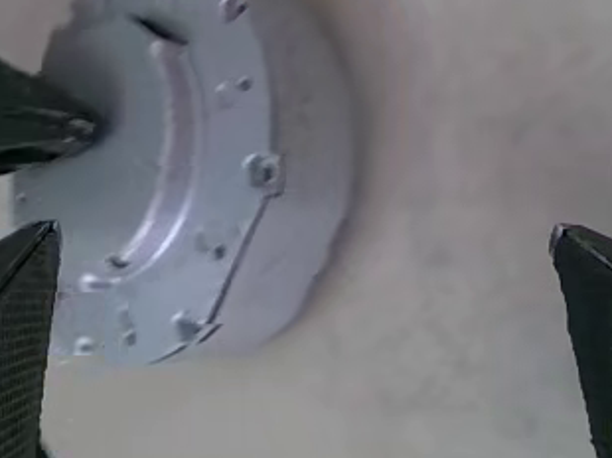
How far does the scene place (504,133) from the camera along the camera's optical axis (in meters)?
0.154

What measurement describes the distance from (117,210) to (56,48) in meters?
0.050

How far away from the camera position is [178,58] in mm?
159

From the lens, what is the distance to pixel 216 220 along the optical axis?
0.498 ft

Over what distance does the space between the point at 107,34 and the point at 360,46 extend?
57mm

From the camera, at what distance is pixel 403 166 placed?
6.60 inches

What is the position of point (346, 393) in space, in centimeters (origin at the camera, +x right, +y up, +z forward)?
(0.8, -3.5, 17.6)

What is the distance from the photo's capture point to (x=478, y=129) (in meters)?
0.158

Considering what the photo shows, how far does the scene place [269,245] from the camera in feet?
0.503

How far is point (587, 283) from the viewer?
97 mm

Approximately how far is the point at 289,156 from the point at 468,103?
0.038 metres

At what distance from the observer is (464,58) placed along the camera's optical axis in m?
0.159

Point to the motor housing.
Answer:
[297, 176]

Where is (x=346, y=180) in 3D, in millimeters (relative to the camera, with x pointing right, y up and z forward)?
(8, 11, 167)
